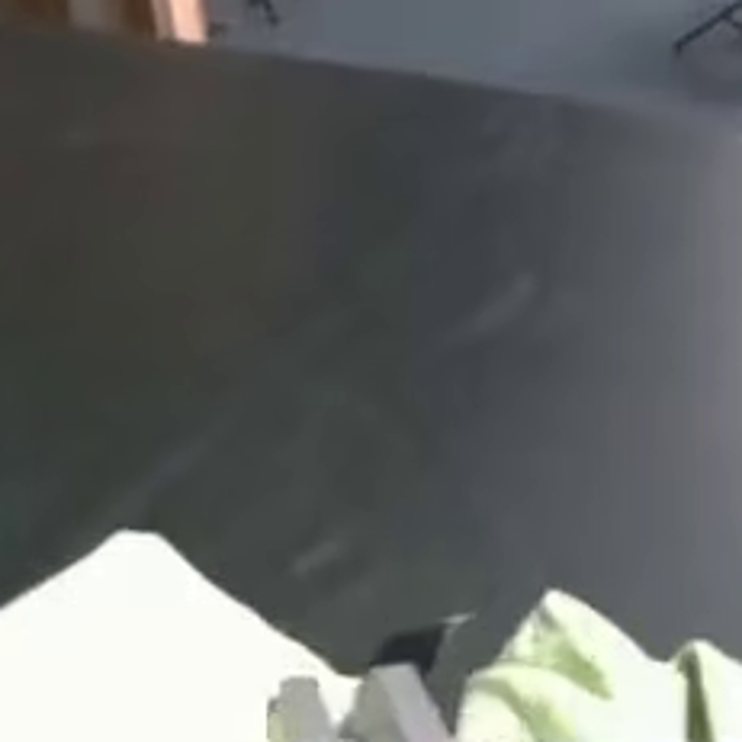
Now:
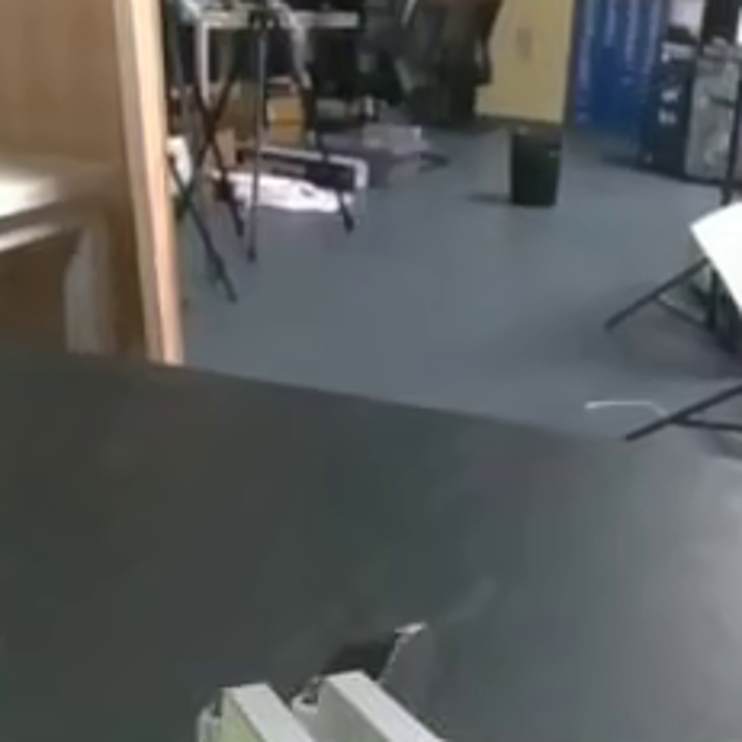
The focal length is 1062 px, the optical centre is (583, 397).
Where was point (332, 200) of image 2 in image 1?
out of view
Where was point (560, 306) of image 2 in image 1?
[624, 28]
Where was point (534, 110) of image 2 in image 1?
out of view
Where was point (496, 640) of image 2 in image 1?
[541, 352]
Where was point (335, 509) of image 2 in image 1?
[342, 195]
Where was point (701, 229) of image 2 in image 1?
out of view
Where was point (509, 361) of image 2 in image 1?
[569, 87]
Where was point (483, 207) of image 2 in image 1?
out of view
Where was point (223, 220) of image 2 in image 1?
out of view
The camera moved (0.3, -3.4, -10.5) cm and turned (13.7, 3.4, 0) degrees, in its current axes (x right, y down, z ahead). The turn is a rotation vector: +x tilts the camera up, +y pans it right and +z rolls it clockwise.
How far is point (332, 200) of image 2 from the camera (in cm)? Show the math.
In image 1: out of view, so can't triangulate
Depth ≈ 479.3 cm
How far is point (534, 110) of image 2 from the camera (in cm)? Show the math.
In image 1: out of view, so can't triangulate
Depth ≈ 730.2 cm
